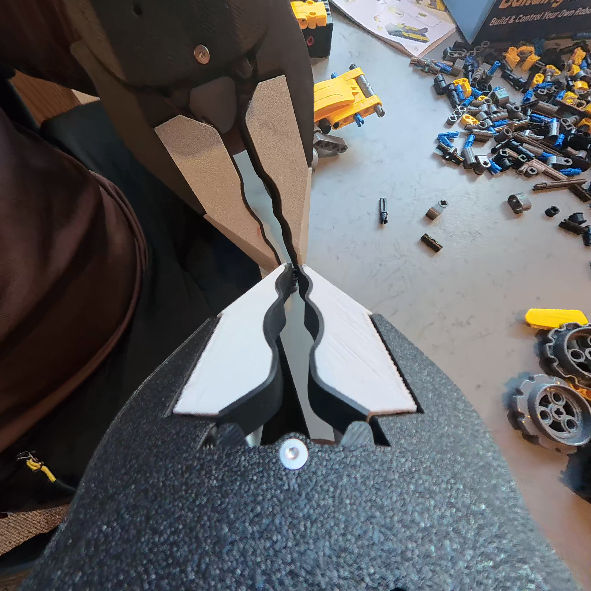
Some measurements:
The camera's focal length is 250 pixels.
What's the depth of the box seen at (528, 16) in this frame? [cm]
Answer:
23.2 centimetres.
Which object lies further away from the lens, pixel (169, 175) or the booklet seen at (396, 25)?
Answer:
The booklet seen at (396, 25).
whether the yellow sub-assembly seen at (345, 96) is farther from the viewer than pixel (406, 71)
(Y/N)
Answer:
N.
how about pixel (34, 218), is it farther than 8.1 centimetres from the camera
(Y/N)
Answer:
Y.
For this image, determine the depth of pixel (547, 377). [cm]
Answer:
14.4 centimetres.
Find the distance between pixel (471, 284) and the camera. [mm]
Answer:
173 millimetres.
